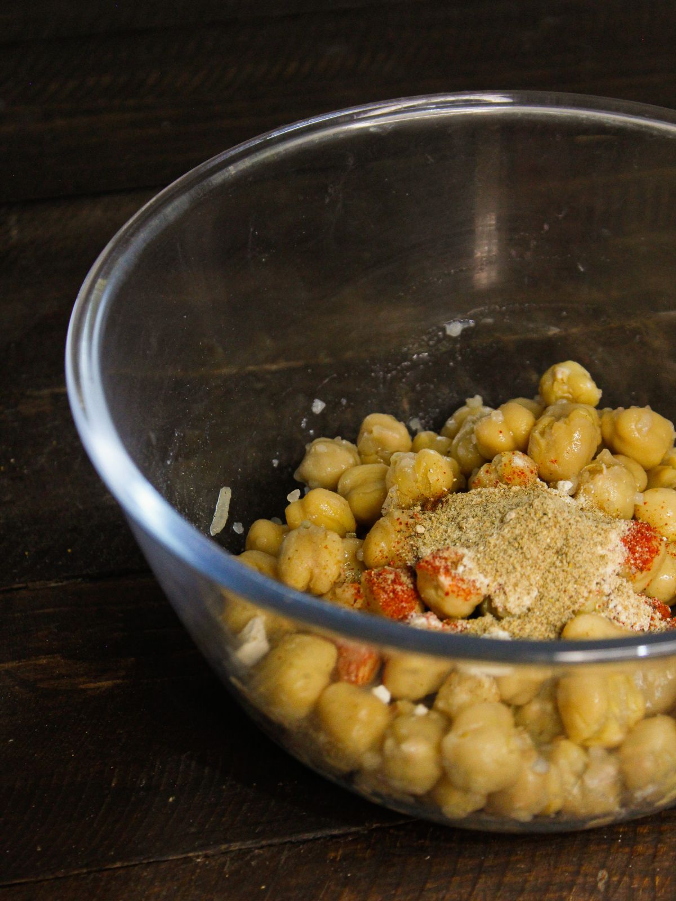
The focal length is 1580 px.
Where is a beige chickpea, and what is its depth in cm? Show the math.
Position in the image: (482, 749)
Endpoints: (477, 793), (489, 701)
Size in pixels = sqrt((489 - 477)^2 + (793 - 701)^2) = 93 px
Actual size: about 1.2 cm
Depth = focal length * actual size / size in pixels = 1580 * 1.2 / 93 = 20.4 cm
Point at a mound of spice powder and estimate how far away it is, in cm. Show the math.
Position in the image: (534, 558)
Endpoints: (416, 513), (665, 621)
Size in pixels = sqrt((665 - 416)^2 + (621 - 513)^2) = 271 px
Actual size: about 4.0 cm
Depth = focal length * actual size / size in pixels = 1580 * 4.0 / 271 = 23.3 cm
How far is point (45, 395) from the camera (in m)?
0.308
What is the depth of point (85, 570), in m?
0.275
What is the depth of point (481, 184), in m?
0.277
